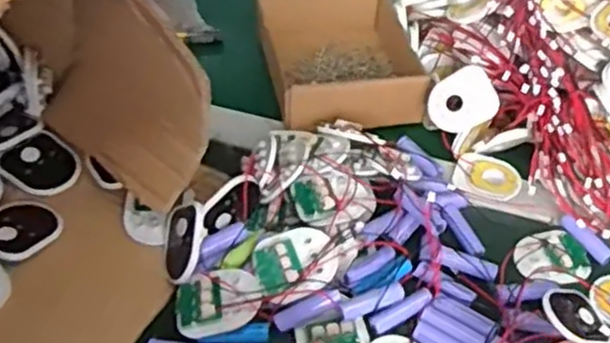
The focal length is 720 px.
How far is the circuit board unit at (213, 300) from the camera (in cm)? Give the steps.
Opposite edges: (175, 303), (261, 303)
True size ≈ 6.1 cm
Size in pixels = 261 - 175 = 86 px
Depth = focal length × true size / size in pixels = 720 × 6.1 / 86 = 51.1 cm
